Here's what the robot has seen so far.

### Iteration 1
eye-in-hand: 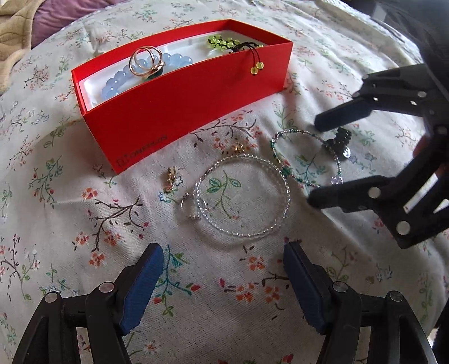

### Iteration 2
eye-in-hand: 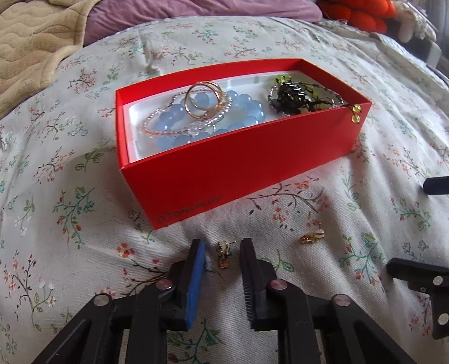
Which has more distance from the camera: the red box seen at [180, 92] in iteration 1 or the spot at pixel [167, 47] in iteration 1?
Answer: the spot at pixel [167, 47] in iteration 1
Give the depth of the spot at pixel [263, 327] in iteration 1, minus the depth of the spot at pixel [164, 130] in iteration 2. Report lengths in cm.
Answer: -3 centimetres
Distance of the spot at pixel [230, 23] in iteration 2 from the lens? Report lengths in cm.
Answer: about 33 centimetres
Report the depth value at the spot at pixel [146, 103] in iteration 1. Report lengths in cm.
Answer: about 11 centimetres
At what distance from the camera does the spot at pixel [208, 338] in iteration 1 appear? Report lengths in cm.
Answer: about 9 centimetres
